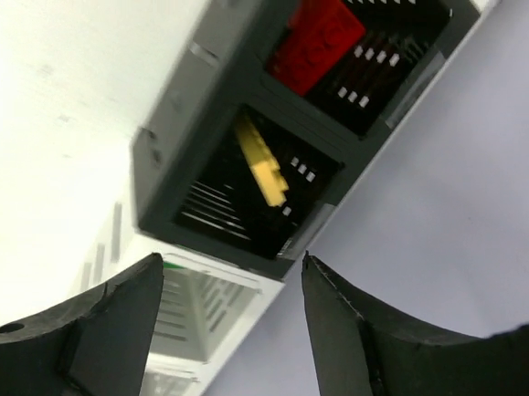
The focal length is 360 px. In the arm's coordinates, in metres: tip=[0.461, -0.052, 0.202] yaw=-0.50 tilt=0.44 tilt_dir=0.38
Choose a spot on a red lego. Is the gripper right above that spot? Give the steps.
Red lego: pixel (314, 41)
Where the gripper would land: (176, 130)
Error right in the picture ≈ 0.093 m
Error up in the picture ≈ 0.070 m
Picture right, in the arm's axes = (cos(yaw), sin(yaw)) = (cos(-0.50), sin(-0.50)) = (0.878, -0.479)
Picture up, in the arm's axes = (-sin(yaw), cos(yaw)) = (0.479, 0.878)
Move = error right × picture right + error up × picture up = 0.093 × (0.878, -0.479) + 0.070 × (0.479, 0.878) = (0.115, 0.017) m
Goal = tip + move = (0.461, -0.052) + (0.115, 0.017) = (0.576, -0.035) m
Length of the move = √(0.115² + 0.017²) = 0.116 m
Lined up (within 0.02 m)? 0.116 ≥ 0.02, so no
